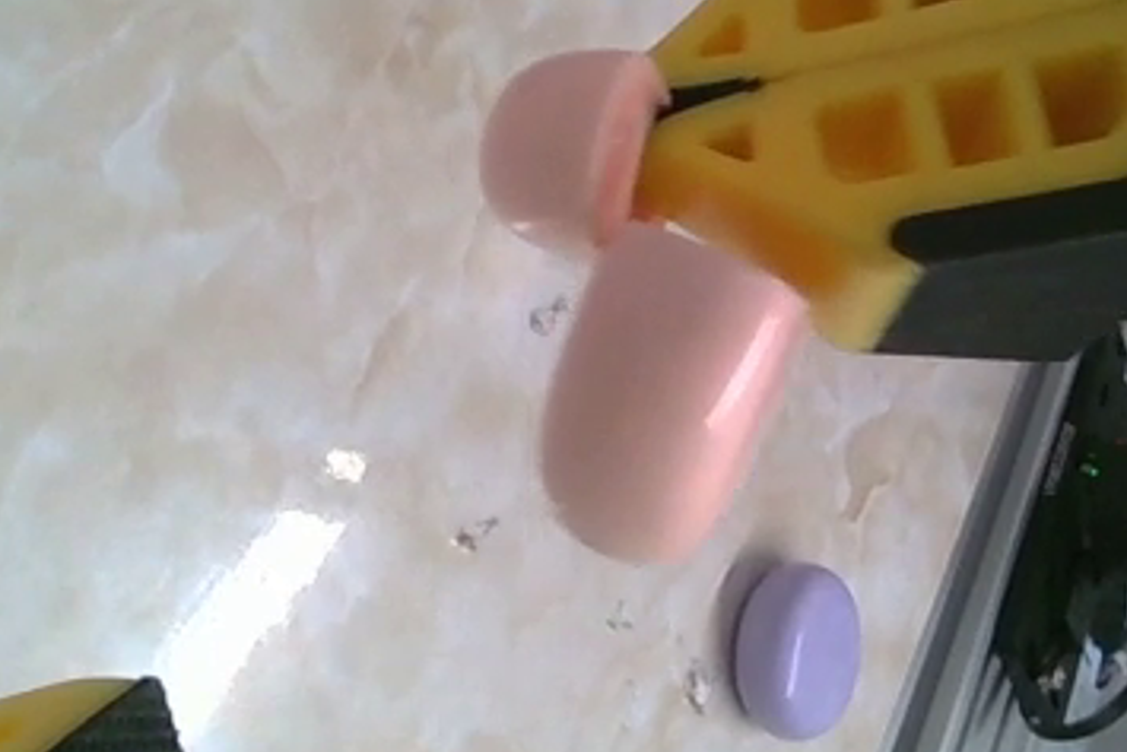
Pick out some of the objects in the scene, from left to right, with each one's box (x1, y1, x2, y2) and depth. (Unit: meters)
1. small pink plastic piece: [479, 51, 667, 254], 0.120 m
2. small pink plastic piece: [540, 222, 806, 565], 0.114 m
3. purple round lid: [733, 562, 860, 739], 0.346 m

